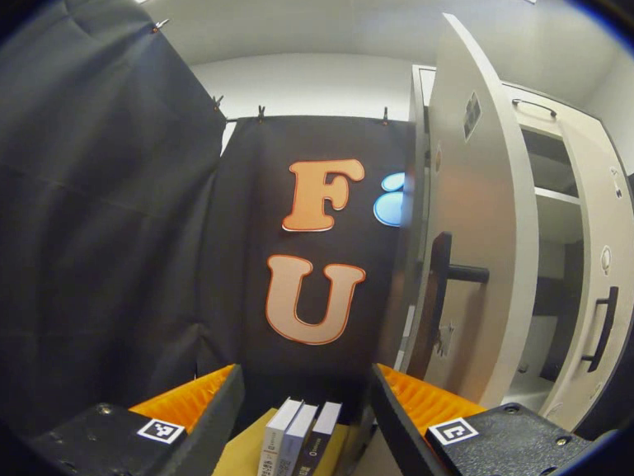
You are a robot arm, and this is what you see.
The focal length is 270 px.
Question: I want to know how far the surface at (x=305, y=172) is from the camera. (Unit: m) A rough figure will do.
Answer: 0.95 m

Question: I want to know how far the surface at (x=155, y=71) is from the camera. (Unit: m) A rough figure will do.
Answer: 0.49 m

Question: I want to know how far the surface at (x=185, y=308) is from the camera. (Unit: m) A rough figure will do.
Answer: 0.70 m

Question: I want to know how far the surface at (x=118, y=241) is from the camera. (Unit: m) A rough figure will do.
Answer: 0.48 m

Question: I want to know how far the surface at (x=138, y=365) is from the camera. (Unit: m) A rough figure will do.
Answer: 0.50 m

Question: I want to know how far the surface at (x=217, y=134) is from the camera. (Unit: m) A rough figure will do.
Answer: 0.92 m

